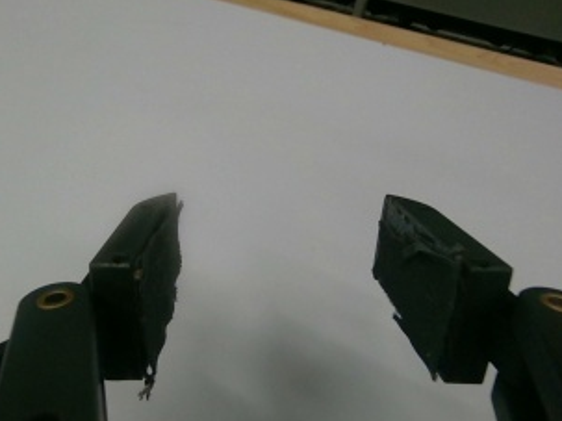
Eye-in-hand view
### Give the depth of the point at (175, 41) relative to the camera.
Approximately 31.5 centimetres.

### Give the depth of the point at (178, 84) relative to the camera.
Approximately 27.3 centimetres.

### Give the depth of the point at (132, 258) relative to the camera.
Approximately 6.7 centimetres.

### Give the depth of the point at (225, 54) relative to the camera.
Approximately 31.1 centimetres.

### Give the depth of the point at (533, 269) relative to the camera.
Approximately 20.4 centimetres.

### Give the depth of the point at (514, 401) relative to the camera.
Approximately 6.7 centimetres.

